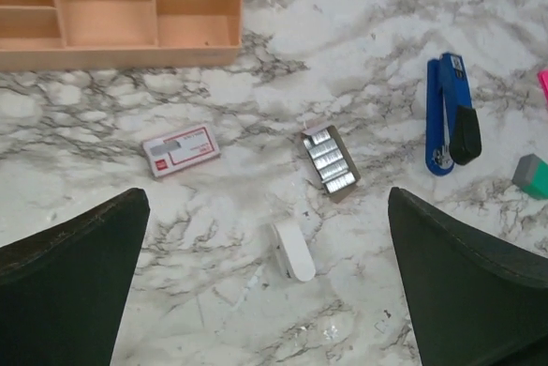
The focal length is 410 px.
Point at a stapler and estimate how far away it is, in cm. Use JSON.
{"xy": [452, 121], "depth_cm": 46.4}
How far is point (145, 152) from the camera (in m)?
0.393
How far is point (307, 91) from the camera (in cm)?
46.9
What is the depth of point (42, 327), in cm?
8.4
